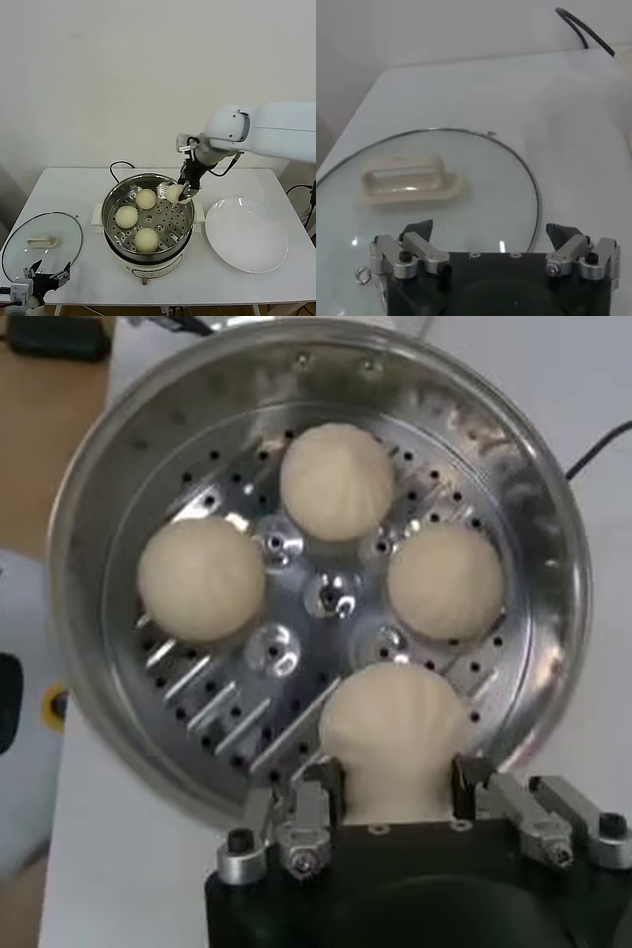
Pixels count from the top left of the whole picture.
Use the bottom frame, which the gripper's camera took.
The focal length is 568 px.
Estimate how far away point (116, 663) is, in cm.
34.0
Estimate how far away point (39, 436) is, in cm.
127.2
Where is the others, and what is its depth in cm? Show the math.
Location: (200, 582)
Endpoints: (139, 589), (263, 571)
Size in the image = sqrt((263 - 139)**2 + (589 - 571)**2) = 125 px
Real size ~ 7.3 cm
Distance from the camera = focal length * real size / size in the image = 568 * 7.3 / 125 = 33.2 cm
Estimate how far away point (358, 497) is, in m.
0.354
